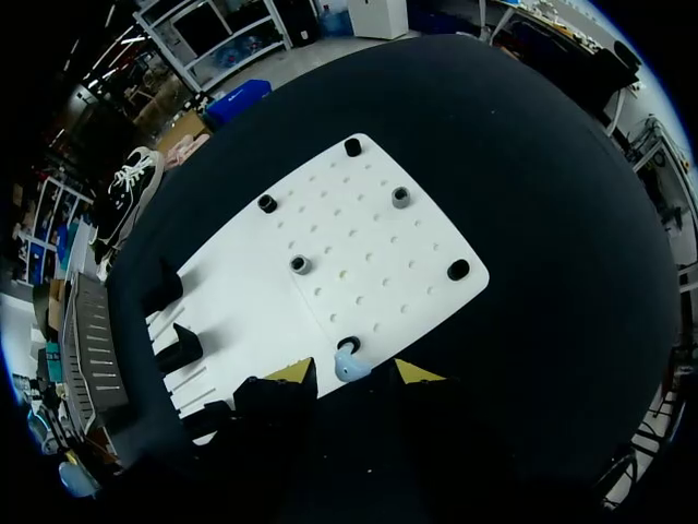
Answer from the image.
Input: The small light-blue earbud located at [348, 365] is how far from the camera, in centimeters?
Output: roughly 10.6 cm
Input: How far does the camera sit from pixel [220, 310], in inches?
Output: roughly 6.3 in
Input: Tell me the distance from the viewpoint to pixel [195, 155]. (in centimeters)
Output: roughly 22.9 cm
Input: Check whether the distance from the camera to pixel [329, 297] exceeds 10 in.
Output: no
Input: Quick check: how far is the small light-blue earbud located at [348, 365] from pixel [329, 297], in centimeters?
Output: roughly 5.1 cm
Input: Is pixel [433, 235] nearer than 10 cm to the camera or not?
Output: no
